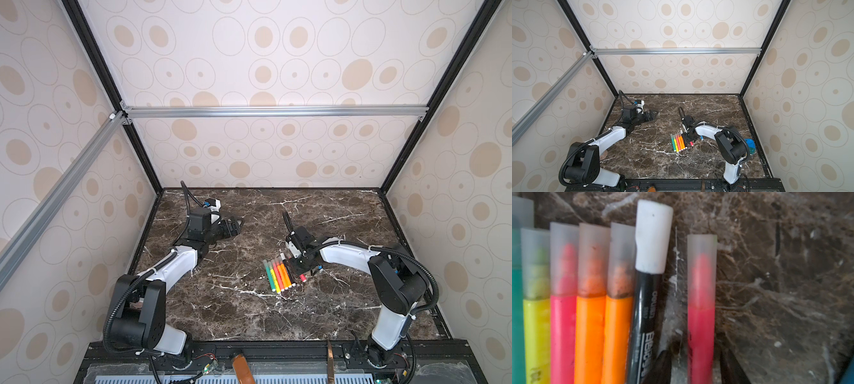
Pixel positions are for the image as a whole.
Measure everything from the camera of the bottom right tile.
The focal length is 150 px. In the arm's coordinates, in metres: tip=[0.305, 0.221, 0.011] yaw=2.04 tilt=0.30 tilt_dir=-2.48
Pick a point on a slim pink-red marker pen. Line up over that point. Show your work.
Slim pink-red marker pen: pixel (700, 324)
Where the gripper would land: (696, 358)
Gap right in the picture ~ 0.003 m
Gap up in the picture ~ 0.028 m
Picture right, in the arm's axes = (cos(yaw), sin(yaw)) = (cos(2.04), sin(2.04)) = (-0.452, 0.892)
Picture up, in the arm's axes = (-sin(yaw), cos(yaw)) = (-0.892, -0.452)
Move = gap right * picture right + gap up * picture up = 0.003 * (-0.452, 0.892) + 0.028 * (-0.892, -0.452) = (-0.026, -0.010) m
Goal = tip + move = (0.305, 0.221) + (-0.026, -0.010) = (0.279, 0.211) m
Distance to move = sqrt((-0.026)**2 + (-0.010)**2) = 0.028 m
Lined up before the move (within 0.02 m)? 0.028 >= 0.02, so no
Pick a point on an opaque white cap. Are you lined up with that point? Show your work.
Opaque white cap: pixel (654, 238)
Where the gripper would land: (696, 358)
Gap right in the picture ~ -0.019 m
Gap up in the picture ~ 0.068 m
Picture right, in the arm's axes = (cos(yaw), sin(yaw)) = (cos(2.04), sin(2.04)) = (-0.452, 0.892)
Picture up, in the arm's axes = (-sin(yaw), cos(yaw)) = (-0.892, -0.452)
Move = gap right * picture right + gap up * picture up = -0.019 * (-0.452, 0.892) + 0.068 * (-0.892, -0.452) = (-0.052, -0.048) m
Goal = tip + move = (0.305, 0.221) + (-0.052, -0.048) = (0.253, 0.173) m
Distance to move = sqrt((-0.052)**2 + (-0.048)**2) = 0.071 m
Lined up (within 0.02 m)? 0.071 >= 0.02, so no
